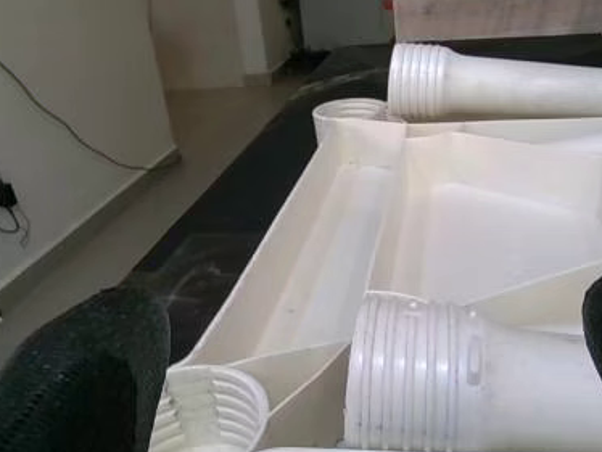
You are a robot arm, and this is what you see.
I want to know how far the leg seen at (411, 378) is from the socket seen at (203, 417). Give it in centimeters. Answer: 6.3
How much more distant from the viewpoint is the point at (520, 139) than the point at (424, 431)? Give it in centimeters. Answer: 22.5
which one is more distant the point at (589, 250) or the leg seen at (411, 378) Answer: point at (589, 250)
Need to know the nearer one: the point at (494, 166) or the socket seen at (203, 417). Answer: socket seen at (203, 417)
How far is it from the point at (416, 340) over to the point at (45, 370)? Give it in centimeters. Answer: 10.9
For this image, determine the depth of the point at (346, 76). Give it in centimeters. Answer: 66.8
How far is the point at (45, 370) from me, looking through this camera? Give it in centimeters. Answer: 7.4
